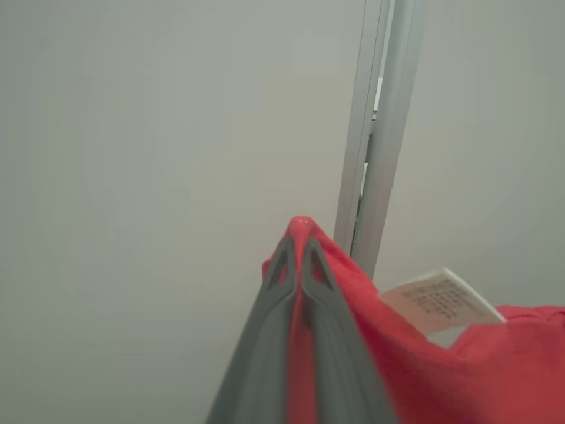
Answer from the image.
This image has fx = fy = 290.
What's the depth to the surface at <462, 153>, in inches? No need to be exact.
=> ~16 in
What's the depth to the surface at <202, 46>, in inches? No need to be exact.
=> ~12 in
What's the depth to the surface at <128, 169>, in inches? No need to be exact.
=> ~14 in
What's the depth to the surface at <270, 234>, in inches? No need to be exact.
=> ~16 in
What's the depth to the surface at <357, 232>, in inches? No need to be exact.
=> ~17 in
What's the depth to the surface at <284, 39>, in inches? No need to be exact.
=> ~13 in
